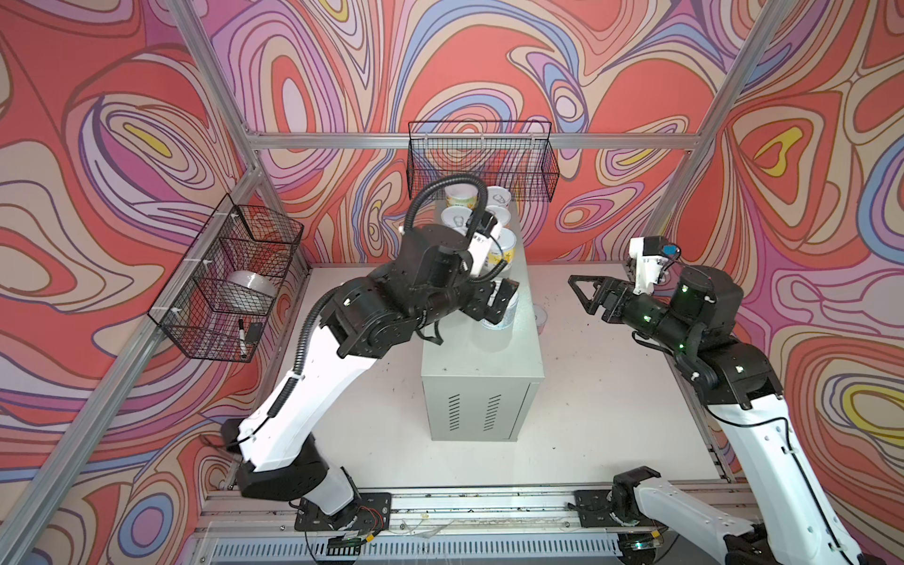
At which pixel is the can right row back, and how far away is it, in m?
(541, 315), 1.024 m
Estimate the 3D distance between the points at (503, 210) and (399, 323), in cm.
49.9
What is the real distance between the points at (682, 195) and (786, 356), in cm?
54.2
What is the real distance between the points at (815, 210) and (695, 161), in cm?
38.1
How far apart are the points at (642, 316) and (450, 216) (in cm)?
43.2
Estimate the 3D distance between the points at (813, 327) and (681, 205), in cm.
52.3
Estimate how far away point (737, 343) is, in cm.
45.5
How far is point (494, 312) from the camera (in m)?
0.500
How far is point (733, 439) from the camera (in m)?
0.422
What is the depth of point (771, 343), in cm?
73.2
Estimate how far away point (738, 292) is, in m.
0.414
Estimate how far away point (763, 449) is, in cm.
38.8
